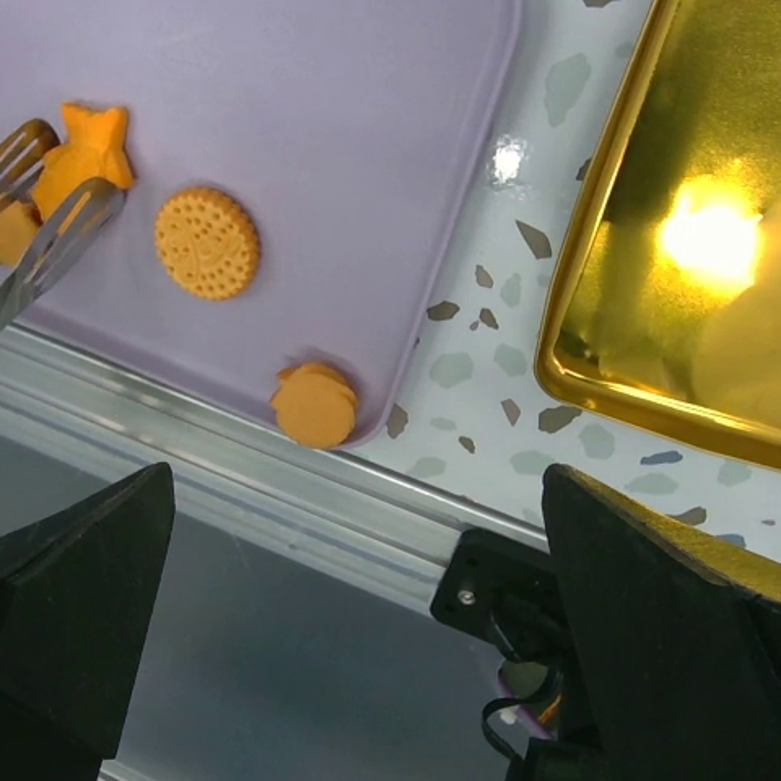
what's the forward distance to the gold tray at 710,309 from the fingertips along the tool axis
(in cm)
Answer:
9.0 centimeters.
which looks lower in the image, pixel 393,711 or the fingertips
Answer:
Pixel 393,711.
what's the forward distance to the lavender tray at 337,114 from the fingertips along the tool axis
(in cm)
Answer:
14.8 centimeters.
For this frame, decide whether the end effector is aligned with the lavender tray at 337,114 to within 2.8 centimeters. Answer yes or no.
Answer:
Yes.
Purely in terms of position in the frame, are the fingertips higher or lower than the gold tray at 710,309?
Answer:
Lower.
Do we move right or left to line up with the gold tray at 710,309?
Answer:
Right.
